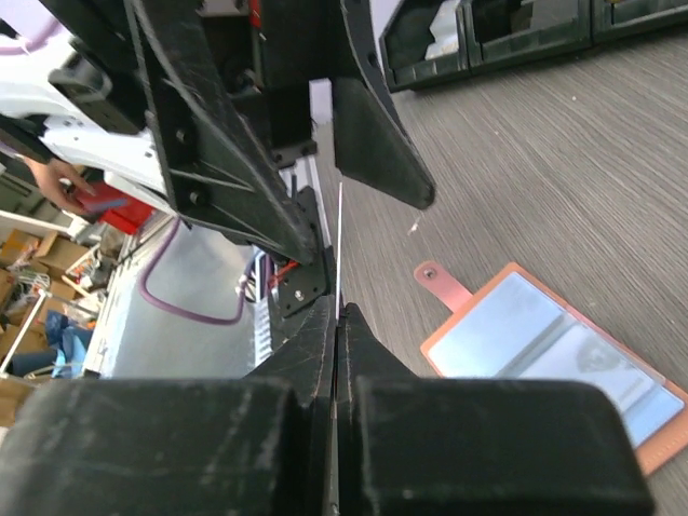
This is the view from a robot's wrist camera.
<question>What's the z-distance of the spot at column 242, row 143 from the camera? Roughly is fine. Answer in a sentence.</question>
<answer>The spot at column 242, row 143 is at a depth of 17 centimetres.</answer>
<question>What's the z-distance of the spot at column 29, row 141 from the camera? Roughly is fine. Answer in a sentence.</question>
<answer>The spot at column 29, row 141 is at a depth of 45 centimetres.</answer>
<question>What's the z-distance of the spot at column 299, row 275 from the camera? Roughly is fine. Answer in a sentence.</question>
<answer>The spot at column 299, row 275 is at a depth of 50 centimetres.</answer>
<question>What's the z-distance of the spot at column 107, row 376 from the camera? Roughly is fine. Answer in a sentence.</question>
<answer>The spot at column 107, row 376 is at a depth of 71 centimetres.</answer>
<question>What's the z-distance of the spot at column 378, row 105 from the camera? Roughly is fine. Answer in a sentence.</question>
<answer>The spot at column 378, row 105 is at a depth of 21 centimetres.</answer>
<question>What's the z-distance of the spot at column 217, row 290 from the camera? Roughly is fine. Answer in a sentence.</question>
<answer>The spot at column 217, row 290 is at a depth of 62 centimetres.</answer>
